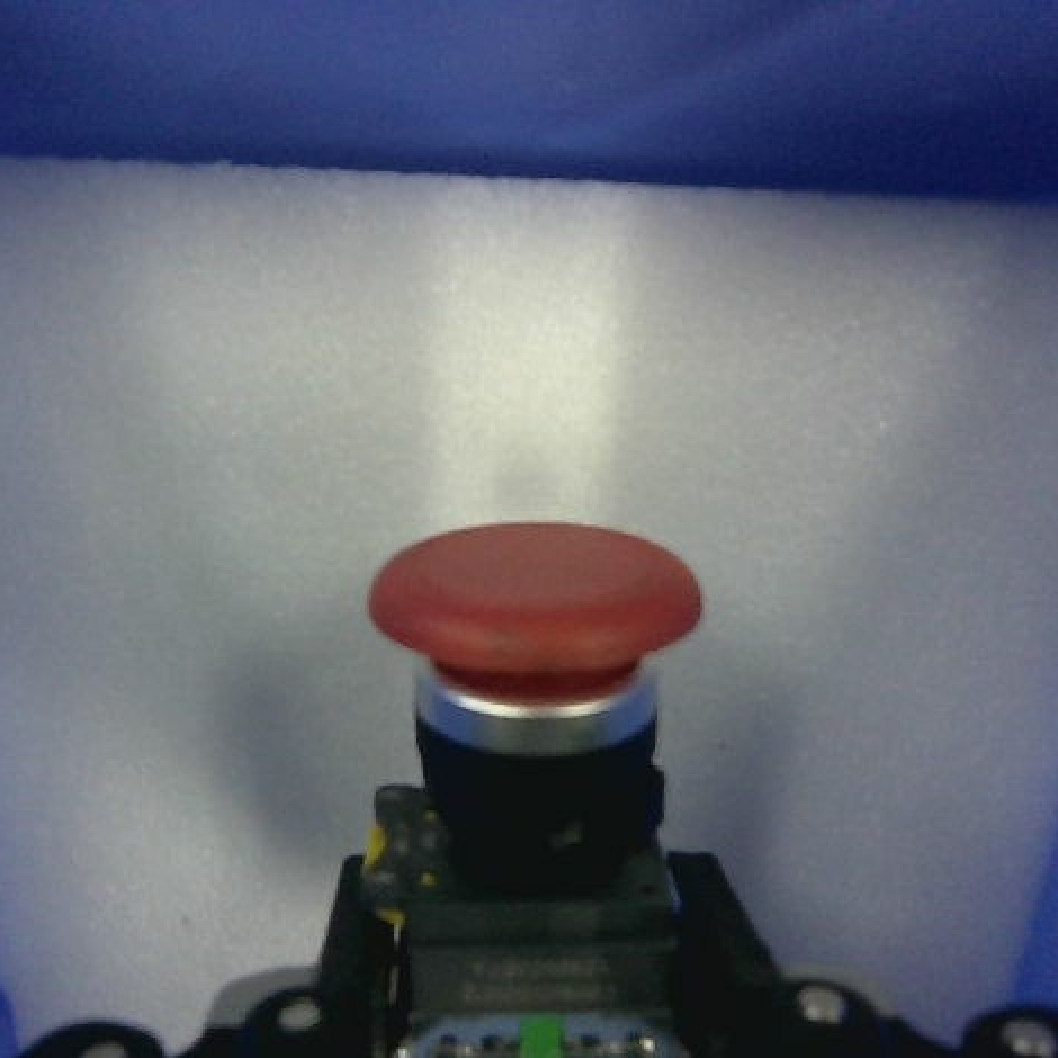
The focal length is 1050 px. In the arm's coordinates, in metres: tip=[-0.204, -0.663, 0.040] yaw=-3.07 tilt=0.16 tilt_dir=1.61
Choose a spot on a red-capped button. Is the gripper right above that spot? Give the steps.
Red-capped button: at (525, 608)
Spot straight below the gripper: (524, 874)
Offset right in the picture ≈ -0.002 m
Offset up in the picture ≈ 0.056 m
Picture right, in the arm's axes = (cos(yaw), sin(yaw)) = (cos(-3.07), sin(-3.07)) = (-0.997, -0.072)
Picture up, in the arm's axes = (-sin(yaw), cos(yaw)) = (0.072, -0.997)
Move = offset right × picture right + offset up × picture up = -0.002 × (-0.997, -0.072) + 0.056 × (0.072, -0.997) = (0.006, -0.056) m
New position = tip + move = (-0.204, -0.663) + (0.006, -0.056) = (-0.198, -0.719) m
Distance to move = √(0.006² + (-0.056)²) = 0.056 m
Lined up (within 0.02 m)? 0.056 ≥ 0.02, so no
